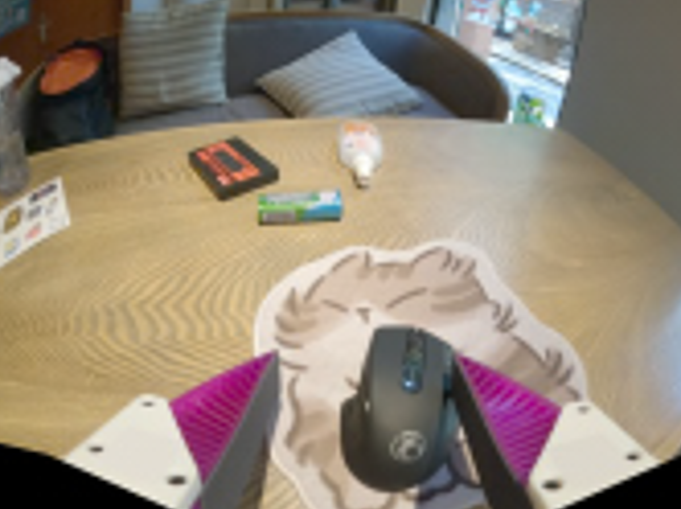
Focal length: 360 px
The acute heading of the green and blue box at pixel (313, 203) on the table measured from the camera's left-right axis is 9 deg.
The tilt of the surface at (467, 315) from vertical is 89 deg.
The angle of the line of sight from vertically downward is 47 deg.
